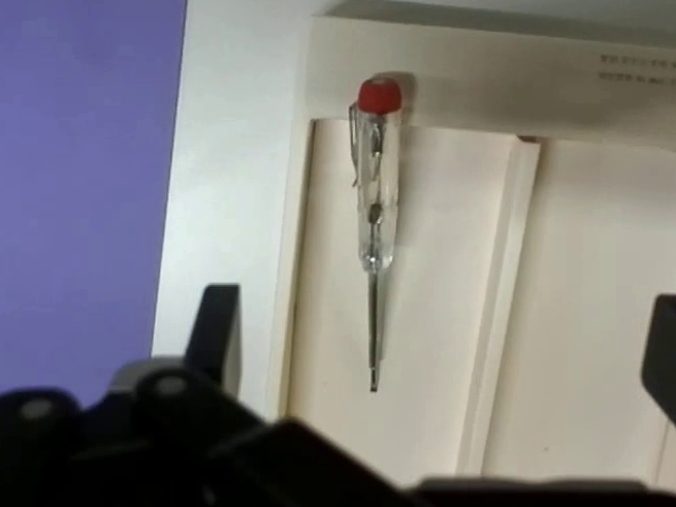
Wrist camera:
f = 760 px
Quick check: how far is the surface at 137,11 from the screwdriver at 379,186?
[a] 12 centimetres [b] 23 centimetres
[a]

which one closer to camera, the surface at 318,91 or the surface at 428,228?
[a] the surface at 318,91 [b] the surface at 428,228
[a]

Tell me if the surface at 234,217 is farther away than the surface at 365,86.
[a] No [b] Yes
[b]

distance camera the surface at 383,5
[a] 18 centimetres [b] 46 centimetres [c] 29 centimetres [d] 12 centimetres
[c]

Estimate the camera's range to the screwdriver at 379,186.
[a] 13 centimetres [b] 28 centimetres
[b]

What depth does the camera see the surface at 404,54 at?
[a] 14 centimetres [b] 27 centimetres [c] 7 centimetres [d] 52 centimetres
[b]

